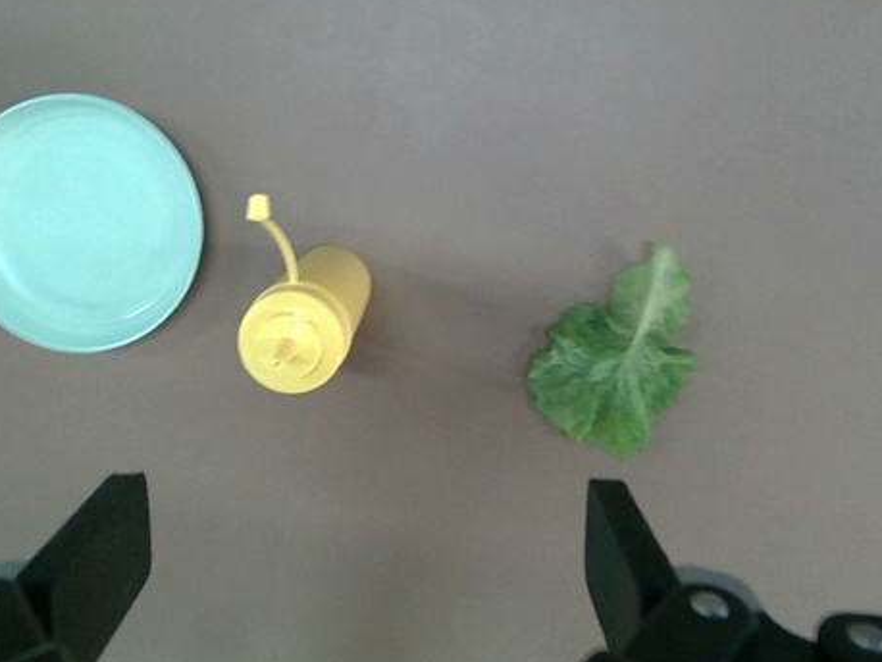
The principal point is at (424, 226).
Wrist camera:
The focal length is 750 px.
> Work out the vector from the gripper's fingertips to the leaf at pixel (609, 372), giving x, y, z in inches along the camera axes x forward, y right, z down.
(16.2, 6.0, 2.1)
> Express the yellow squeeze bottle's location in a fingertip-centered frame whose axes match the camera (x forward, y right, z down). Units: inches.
(10.0, -2.4, -0.1)
